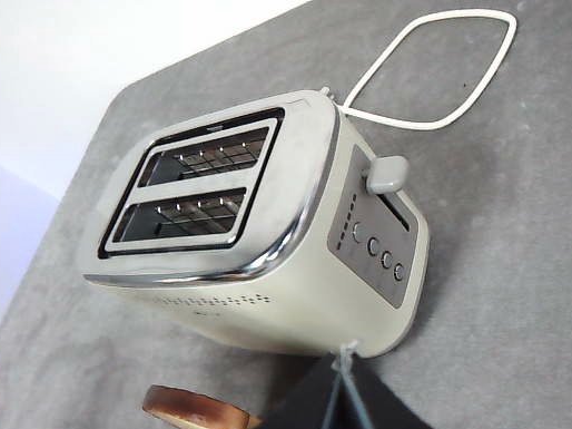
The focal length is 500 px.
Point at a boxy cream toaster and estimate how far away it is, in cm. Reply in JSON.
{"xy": [284, 262], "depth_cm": 30.2}
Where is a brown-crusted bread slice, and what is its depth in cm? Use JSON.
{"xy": [200, 412], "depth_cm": 34.3}
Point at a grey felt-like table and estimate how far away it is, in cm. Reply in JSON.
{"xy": [562, 290], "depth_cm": 38.4}
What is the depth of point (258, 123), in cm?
36.9
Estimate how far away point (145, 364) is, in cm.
60.5
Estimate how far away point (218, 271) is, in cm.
31.4
